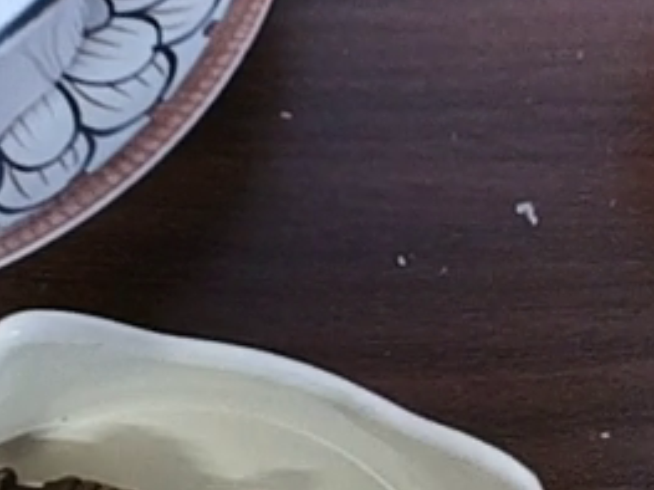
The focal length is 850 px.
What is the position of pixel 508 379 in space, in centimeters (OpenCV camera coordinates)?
(4.0, 3.0, 18.2)

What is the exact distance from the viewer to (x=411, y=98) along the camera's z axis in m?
0.201

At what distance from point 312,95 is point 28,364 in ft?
0.331

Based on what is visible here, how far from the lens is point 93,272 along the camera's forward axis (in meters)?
0.182

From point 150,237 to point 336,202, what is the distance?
0.043m

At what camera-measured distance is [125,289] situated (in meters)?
0.182

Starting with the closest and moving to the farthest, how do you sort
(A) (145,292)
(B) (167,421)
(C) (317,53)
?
(B) (167,421), (A) (145,292), (C) (317,53)

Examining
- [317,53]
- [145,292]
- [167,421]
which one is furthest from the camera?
[317,53]

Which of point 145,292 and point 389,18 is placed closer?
point 145,292

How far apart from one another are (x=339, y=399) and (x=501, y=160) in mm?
77

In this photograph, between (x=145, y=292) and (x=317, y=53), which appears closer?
(x=145, y=292)

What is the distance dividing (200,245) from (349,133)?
4.4 centimetres

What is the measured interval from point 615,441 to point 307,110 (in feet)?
0.344

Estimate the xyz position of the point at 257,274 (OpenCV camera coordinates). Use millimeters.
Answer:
(-15, 7, 185)

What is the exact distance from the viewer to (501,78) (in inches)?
8.07

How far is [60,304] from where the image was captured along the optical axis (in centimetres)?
18.0

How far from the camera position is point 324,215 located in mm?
191

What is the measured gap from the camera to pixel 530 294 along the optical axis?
7.40 inches

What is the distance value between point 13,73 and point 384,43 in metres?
0.091

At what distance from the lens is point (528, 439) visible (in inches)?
7.00

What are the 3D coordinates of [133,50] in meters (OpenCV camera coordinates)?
(-0.044, -0.043, 0.183)

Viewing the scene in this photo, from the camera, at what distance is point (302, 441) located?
0.535ft
